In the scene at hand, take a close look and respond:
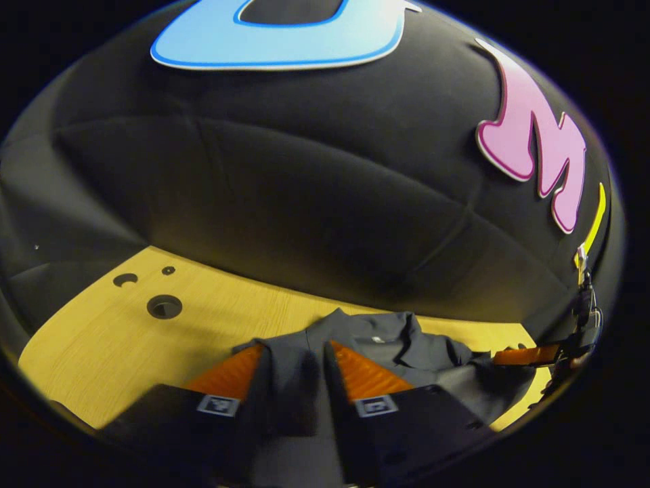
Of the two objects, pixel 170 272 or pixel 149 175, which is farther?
pixel 170 272

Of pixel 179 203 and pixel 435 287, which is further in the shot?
pixel 435 287

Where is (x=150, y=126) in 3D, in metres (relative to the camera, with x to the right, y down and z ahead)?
(-0.197, -0.162, 0.155)

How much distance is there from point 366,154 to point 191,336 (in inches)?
12.15

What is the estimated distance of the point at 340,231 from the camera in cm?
24.8

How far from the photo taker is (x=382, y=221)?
23.4 cm

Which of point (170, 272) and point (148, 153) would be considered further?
point (170, 272)

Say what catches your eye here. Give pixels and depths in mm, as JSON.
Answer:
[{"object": "garment", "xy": [407, 349], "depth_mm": 280}]

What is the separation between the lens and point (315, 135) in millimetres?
177

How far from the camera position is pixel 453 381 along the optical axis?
217mm

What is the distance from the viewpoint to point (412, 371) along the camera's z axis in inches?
9.56

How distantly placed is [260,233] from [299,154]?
121 millimetres

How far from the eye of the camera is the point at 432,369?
25.4 centimetres

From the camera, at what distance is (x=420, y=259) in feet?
0.881

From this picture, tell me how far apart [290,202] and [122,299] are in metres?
0.298

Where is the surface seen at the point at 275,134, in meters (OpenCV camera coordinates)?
(-0.044, -0.118, 0.177)

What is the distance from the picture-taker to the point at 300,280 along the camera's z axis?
317mm

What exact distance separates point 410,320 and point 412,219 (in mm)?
220
